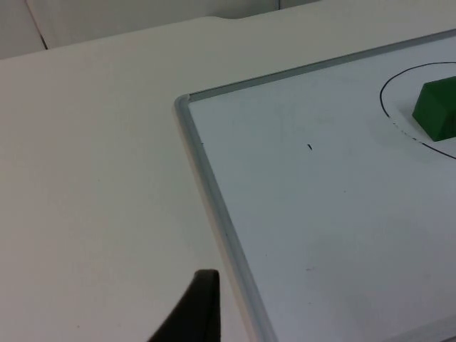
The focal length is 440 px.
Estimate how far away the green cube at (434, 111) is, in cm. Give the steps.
True span ≈ 6.7 cm
Edges: (434, 81), (434, 140)
Span in pixels = 140 - 81 = 59 px
Distance from the camera = focal length · true span / span in pixels = 440 · 6.7 / 59 = 50.0 cm
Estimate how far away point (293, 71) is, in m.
0.618
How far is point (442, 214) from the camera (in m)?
0.447
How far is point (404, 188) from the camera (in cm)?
47.2
